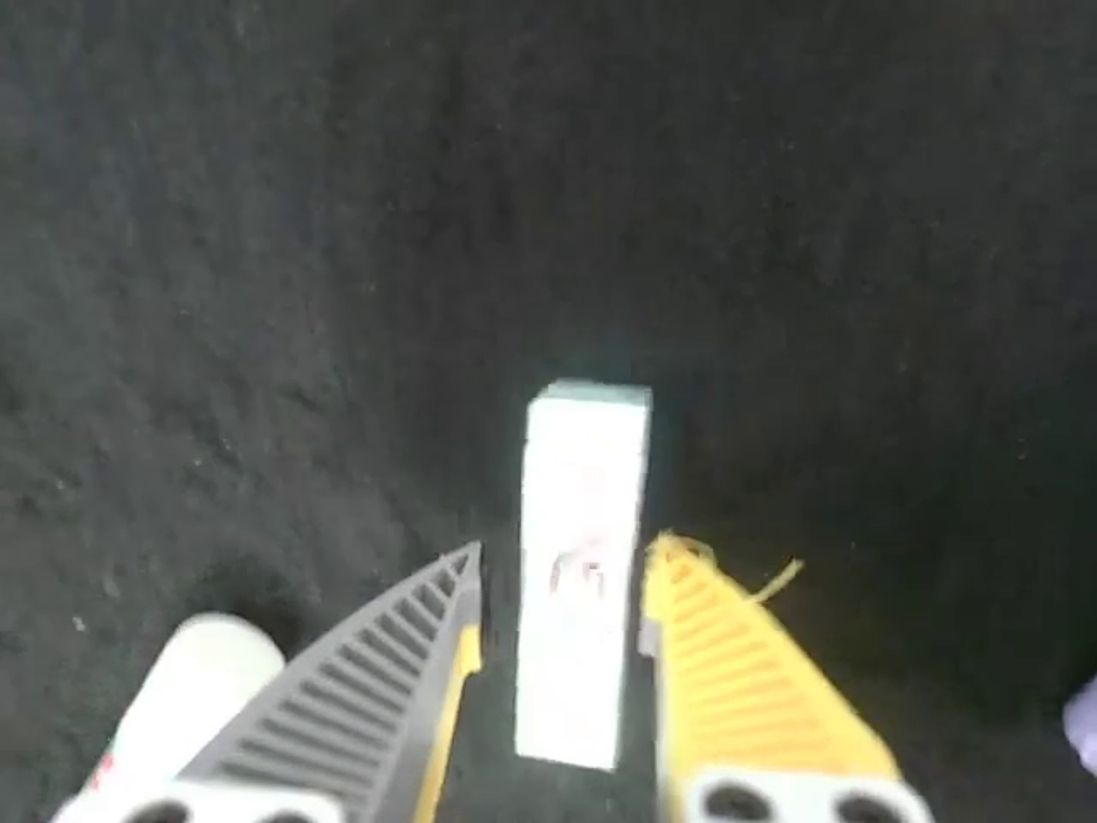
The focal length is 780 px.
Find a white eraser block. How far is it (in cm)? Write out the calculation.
Position in the image: (585, 467)
Edge pixels: (522, 569), (630, 579)
Size in pixels = √((630 - 522)² + (579 - 569)²) = 108 px
Real size ≈ 1.5 cm
Distance from the camera = focal length · real size / size in pixels = 780 · 1.5 / 108 = 10.8 cm
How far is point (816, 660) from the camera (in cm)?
14.2
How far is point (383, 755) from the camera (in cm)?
8.3
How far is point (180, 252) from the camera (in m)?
0.127
